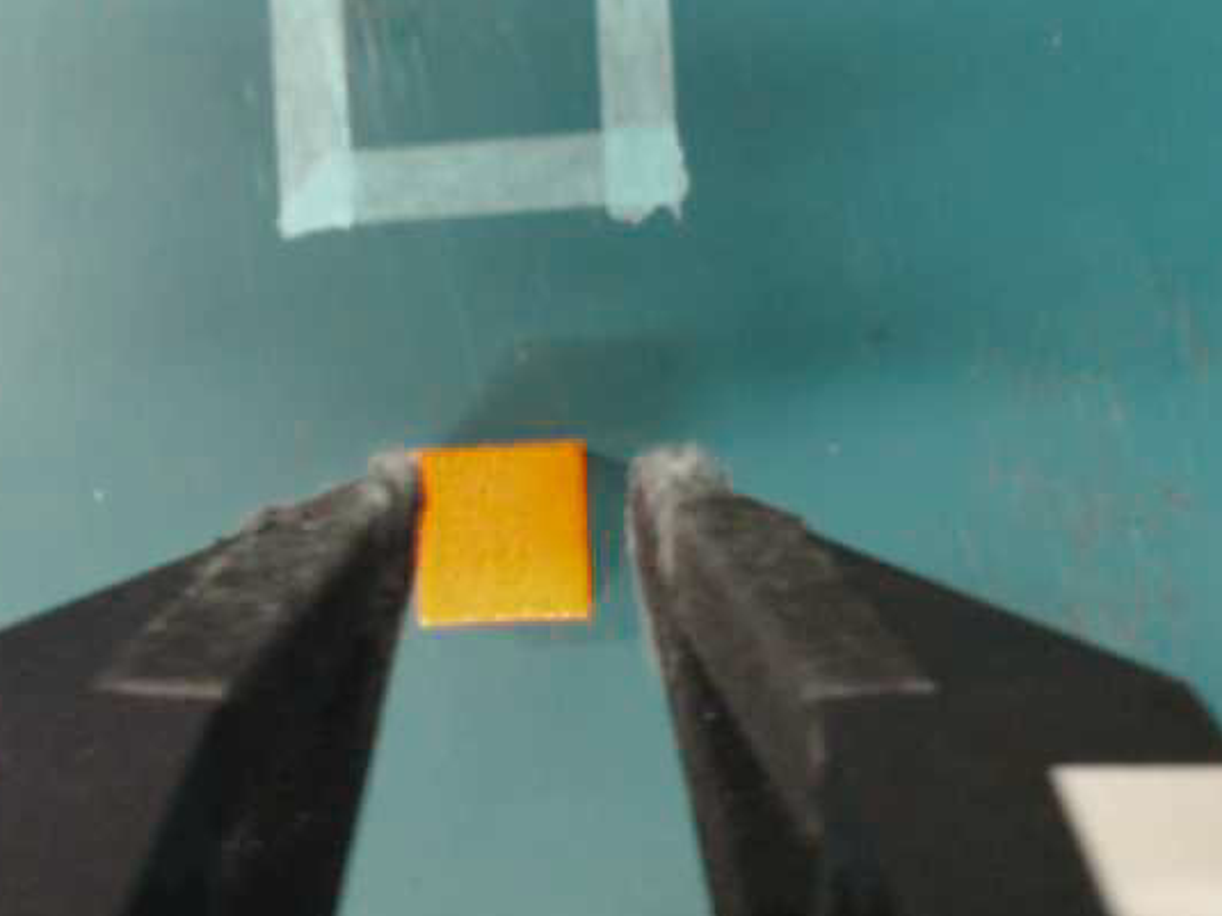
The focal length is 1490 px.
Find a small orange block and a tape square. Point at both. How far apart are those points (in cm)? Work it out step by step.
Small orange block: pixel (503, 531), depth ≈ 20.8 cm
Tape square: pixel (480, 58), depth ≈ 24.4 cm
Gap in the image plane ≈ 7.6 cm
Depth gap = 24.4 - 20.8 = 3.6 cm
Straight-line distance = sqrt(gap in the image plane^2 + depth gap^2) = sqrt(7.6^2 + 3.6^2) = 8.4 cm
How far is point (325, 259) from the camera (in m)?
0.241
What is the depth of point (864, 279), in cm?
23.9
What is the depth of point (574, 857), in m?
0.234
